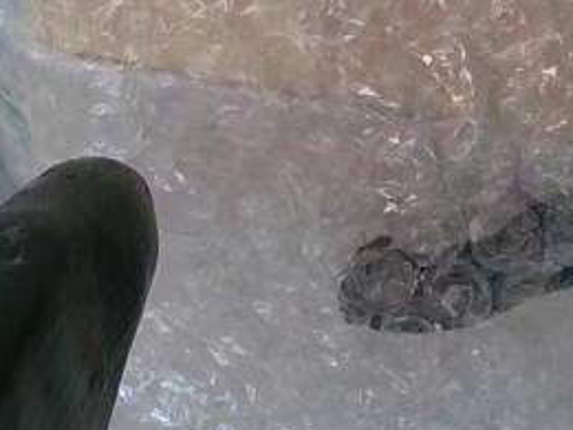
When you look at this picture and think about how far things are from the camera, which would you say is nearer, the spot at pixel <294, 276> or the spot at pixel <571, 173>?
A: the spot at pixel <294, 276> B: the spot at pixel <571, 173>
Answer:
B
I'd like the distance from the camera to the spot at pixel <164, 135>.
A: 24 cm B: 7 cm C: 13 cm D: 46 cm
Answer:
C
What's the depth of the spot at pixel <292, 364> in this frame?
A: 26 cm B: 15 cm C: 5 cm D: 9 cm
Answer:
B
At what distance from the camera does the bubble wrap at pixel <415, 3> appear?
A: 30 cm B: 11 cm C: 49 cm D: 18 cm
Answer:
B
